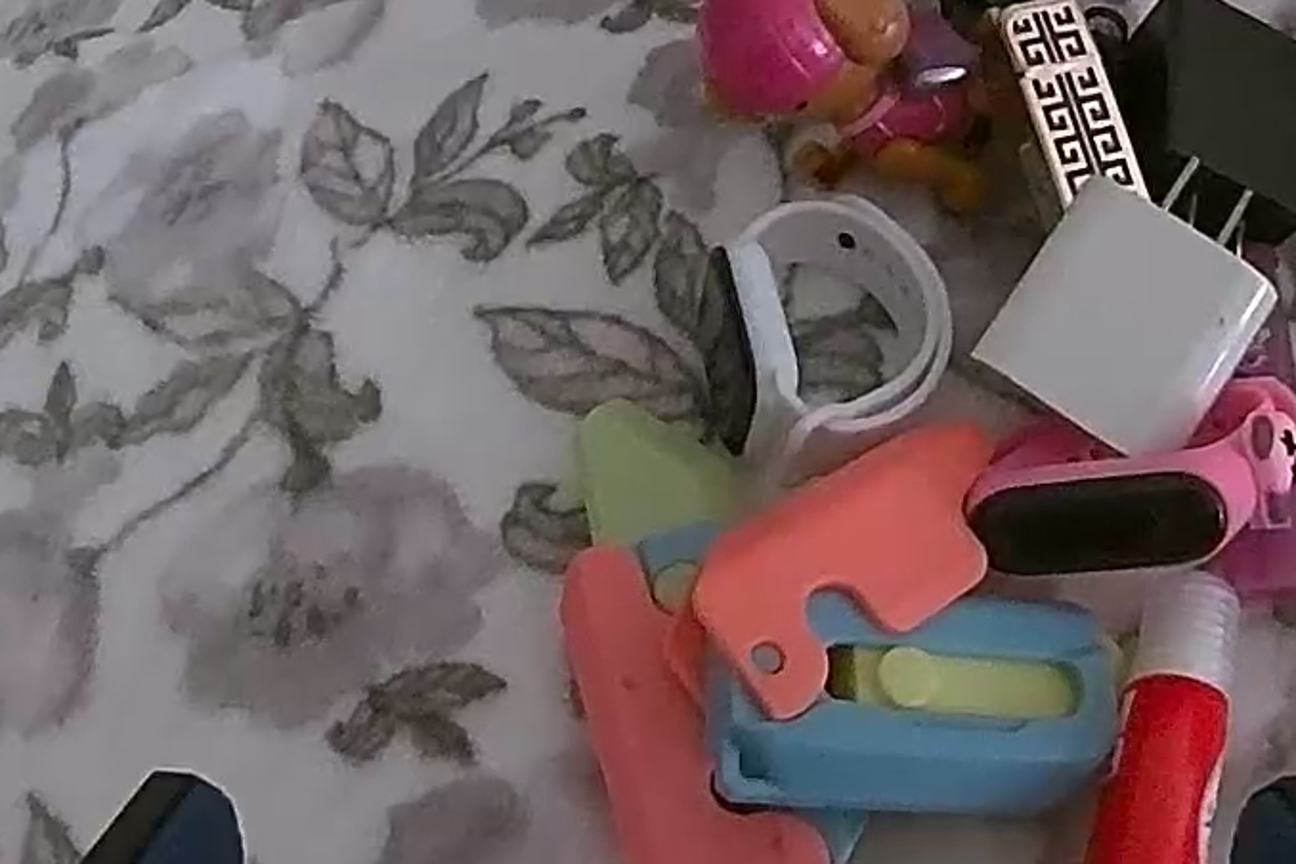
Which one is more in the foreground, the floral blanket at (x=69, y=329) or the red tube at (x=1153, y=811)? red tube
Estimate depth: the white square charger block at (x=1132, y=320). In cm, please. 19
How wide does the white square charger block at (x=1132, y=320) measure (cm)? 4
